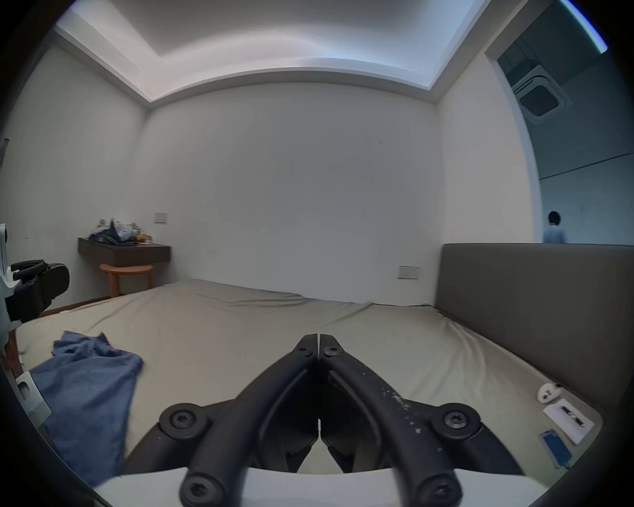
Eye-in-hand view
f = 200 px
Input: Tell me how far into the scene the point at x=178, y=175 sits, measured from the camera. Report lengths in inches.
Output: 57.2 inches
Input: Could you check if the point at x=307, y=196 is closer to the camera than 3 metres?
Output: Yes
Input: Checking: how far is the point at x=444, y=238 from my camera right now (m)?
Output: 1.369 metres
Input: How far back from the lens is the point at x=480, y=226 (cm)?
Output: 94.7 centimetres
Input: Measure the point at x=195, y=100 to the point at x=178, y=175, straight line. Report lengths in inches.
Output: 34.7 inches
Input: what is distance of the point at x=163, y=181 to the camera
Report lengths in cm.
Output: 146.4 centimetres
